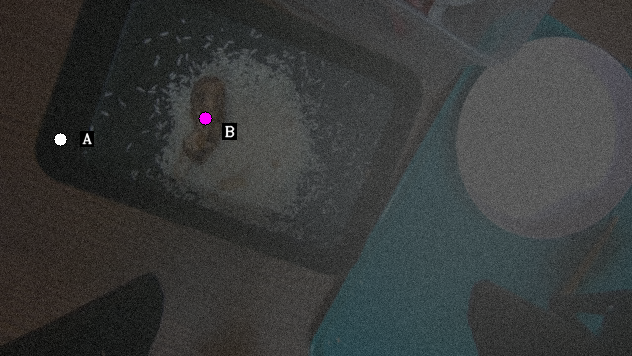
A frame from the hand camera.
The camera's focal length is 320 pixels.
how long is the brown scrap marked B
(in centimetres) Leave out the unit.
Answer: 7.3
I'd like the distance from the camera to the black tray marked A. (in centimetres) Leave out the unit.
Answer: 26.0
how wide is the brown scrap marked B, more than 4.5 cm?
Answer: No
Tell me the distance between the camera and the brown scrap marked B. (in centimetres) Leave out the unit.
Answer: 26.4
